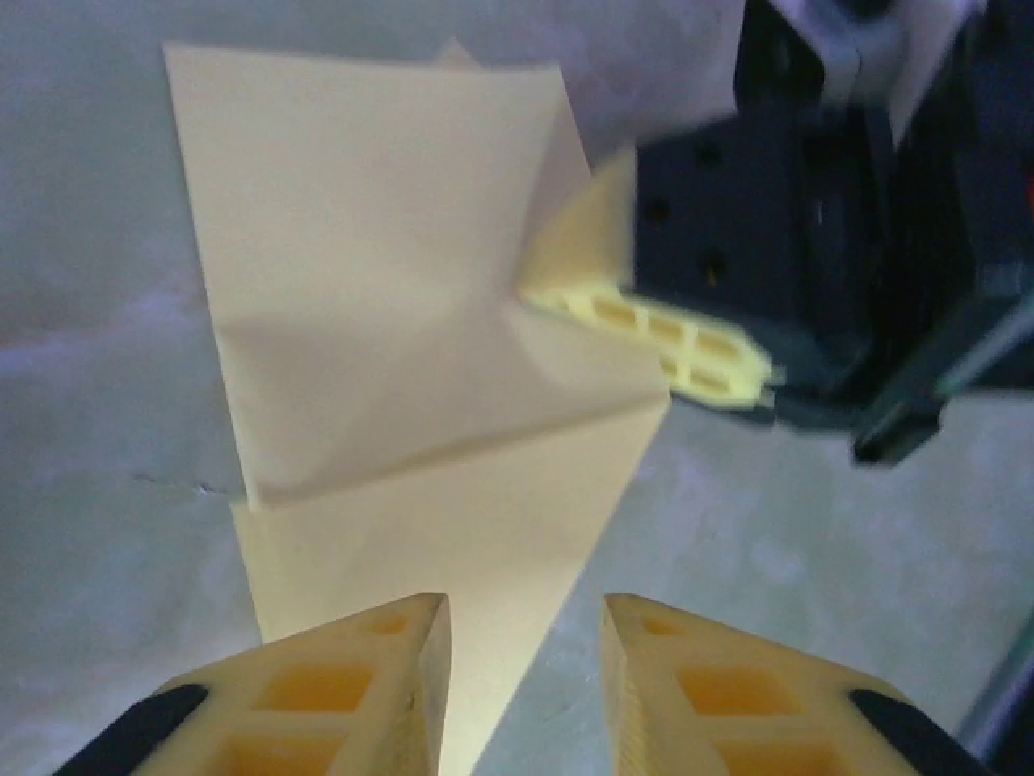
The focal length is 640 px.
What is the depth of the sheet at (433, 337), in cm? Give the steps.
True size: about 16.8 cm
Edges: (393, 64), (492, 731)
Size in pixels = sqrt((492 - 393)^2 + (731 - 64)^2) = 674 px
Distance = focal length * true size / size in pixels = 640 * 16.8 / 674 = 16.0 cm
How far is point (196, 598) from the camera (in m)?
0.131
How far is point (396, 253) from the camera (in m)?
0.158
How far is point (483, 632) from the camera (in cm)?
15.0
